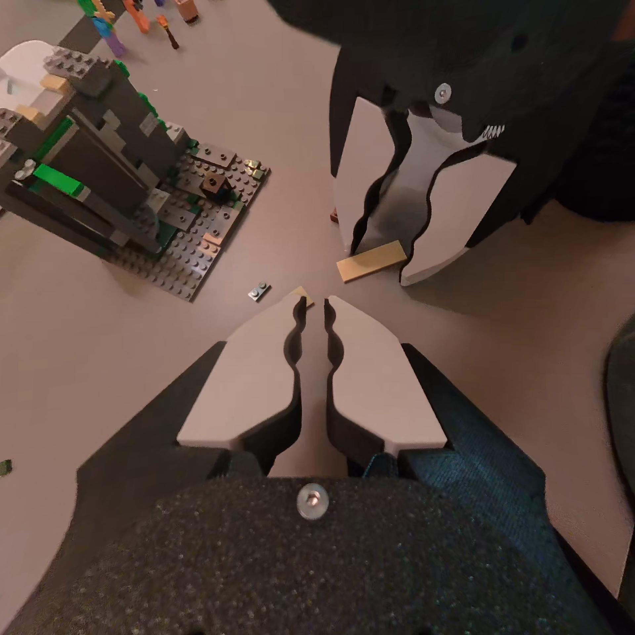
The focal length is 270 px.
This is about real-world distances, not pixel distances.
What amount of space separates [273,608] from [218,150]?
0.28m

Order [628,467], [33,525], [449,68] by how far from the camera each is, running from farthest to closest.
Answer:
1. [33,525]
2. [628,467]
3. [449,68]

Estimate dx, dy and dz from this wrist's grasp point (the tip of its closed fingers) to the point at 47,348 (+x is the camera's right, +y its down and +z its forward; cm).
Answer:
(-20.4, 3.2, 5.8)

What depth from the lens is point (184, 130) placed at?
22.6cm

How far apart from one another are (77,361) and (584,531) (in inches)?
13.17

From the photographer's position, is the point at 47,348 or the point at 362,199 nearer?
the point at 362,199

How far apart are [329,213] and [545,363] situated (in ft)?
0.58

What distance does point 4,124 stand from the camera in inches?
5.45

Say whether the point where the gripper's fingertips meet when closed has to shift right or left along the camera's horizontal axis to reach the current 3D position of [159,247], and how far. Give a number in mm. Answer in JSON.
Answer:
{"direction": "left", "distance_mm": 120}

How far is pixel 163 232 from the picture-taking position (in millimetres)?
211

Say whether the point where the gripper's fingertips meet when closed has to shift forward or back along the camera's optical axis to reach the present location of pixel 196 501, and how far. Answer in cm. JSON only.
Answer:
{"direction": "back", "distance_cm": 9.5}

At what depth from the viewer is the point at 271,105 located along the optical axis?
0.24m

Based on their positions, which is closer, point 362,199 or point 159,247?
point 362,199

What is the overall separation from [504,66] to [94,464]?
11.30 inches

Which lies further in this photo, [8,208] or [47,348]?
[47,348]

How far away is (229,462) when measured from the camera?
60 mm

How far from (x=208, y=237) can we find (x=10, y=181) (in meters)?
0.10

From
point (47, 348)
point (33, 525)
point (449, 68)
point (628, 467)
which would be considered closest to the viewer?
point (449, 68)

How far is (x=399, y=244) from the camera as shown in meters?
0.19

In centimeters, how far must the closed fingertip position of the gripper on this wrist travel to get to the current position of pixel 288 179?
13.3

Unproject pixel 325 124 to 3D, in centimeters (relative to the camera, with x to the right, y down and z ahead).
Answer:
(0.7, -16.8, 23.2)

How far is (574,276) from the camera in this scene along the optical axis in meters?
0.18

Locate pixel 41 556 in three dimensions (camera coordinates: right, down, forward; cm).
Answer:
(-17.0, 14.8, 16.5)

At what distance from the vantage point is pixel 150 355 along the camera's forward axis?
0.19 metres

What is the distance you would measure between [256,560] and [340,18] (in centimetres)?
9.5

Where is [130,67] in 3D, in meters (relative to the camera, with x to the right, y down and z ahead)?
(-0.193, -0.258, 0.275)

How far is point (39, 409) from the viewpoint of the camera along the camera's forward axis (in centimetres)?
19.0
